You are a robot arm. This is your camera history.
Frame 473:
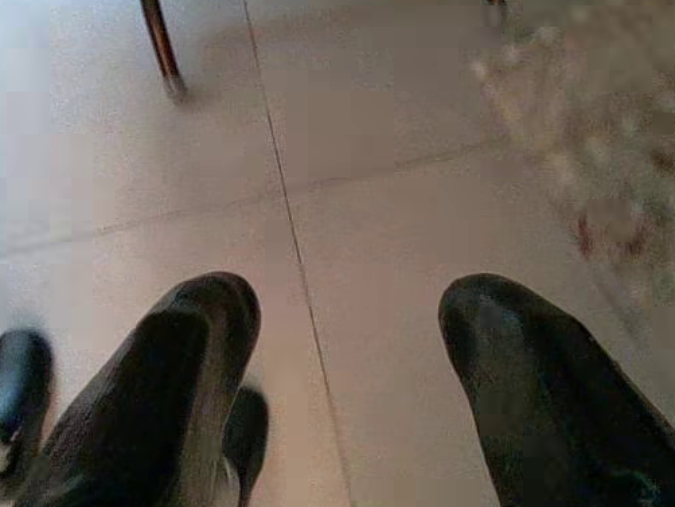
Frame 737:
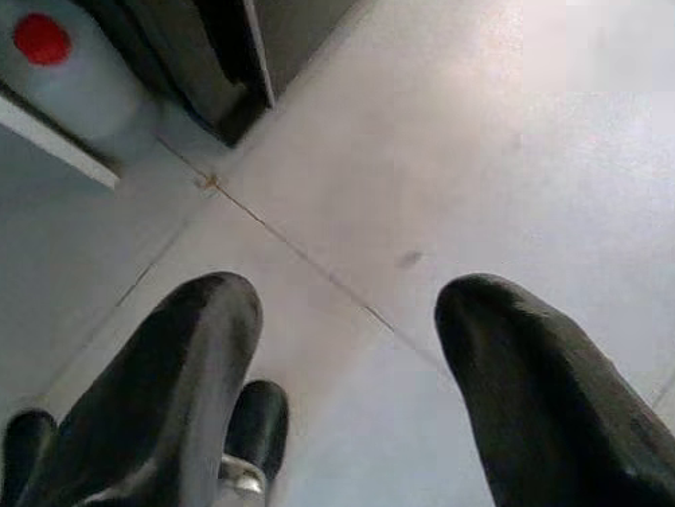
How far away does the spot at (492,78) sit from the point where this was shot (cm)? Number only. 71.1
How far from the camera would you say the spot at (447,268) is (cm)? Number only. 68.2
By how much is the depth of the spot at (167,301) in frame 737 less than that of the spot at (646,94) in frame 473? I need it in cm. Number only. 61.7
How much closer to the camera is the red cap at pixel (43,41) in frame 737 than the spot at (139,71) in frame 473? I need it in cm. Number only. 21.3
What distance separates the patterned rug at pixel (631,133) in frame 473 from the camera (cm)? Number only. 69.3
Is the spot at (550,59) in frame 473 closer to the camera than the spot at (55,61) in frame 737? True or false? False
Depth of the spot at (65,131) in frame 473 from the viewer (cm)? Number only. 67.2
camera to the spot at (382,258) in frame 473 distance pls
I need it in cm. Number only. 66.8
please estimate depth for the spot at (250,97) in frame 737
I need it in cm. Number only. 64.7
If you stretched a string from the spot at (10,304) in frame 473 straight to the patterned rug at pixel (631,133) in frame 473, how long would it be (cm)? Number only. 79.9
